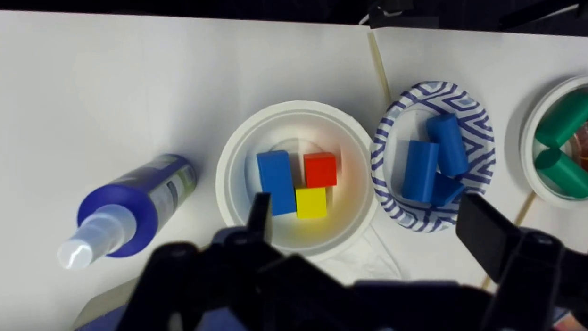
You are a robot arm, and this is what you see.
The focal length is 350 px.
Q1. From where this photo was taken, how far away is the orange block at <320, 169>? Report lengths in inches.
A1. 14.0

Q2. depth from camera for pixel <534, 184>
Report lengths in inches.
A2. 15.3

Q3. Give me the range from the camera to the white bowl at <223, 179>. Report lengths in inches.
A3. 13.1

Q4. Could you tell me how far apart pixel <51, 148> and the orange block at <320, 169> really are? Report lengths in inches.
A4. 11.1

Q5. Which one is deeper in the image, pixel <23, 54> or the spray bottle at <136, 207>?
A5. pixel <23, 54>

